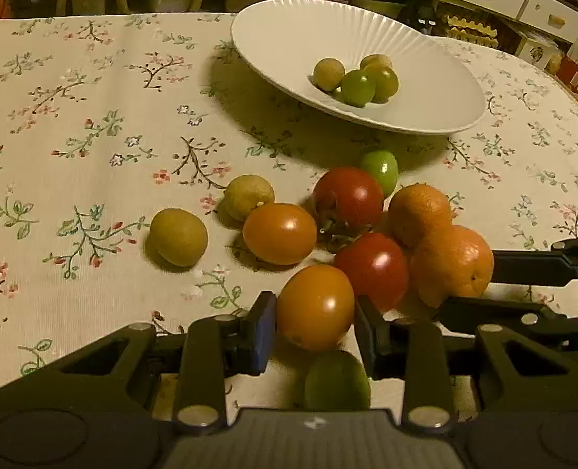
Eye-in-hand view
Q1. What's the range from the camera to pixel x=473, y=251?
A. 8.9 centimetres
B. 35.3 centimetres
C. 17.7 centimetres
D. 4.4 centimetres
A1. C.

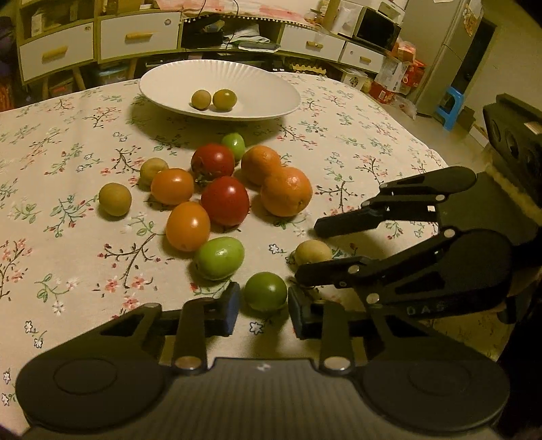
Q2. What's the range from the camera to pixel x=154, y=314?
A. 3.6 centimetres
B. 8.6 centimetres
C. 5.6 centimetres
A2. B.

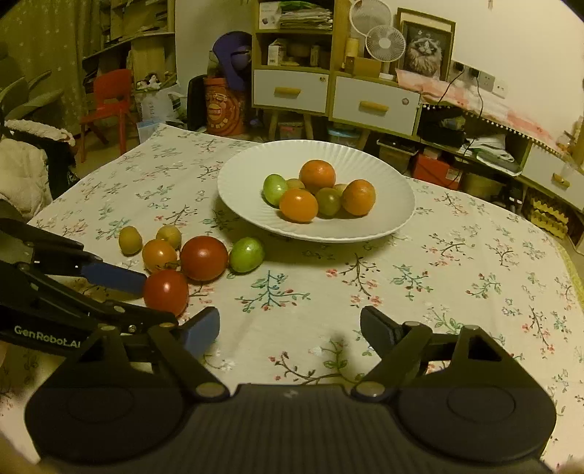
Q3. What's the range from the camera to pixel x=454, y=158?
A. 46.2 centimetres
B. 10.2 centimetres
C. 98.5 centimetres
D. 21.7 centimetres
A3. C.

